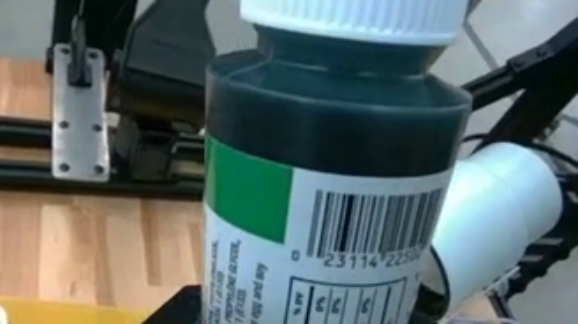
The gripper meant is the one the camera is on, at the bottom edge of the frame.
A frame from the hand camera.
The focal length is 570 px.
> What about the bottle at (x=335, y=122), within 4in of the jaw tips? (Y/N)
Y
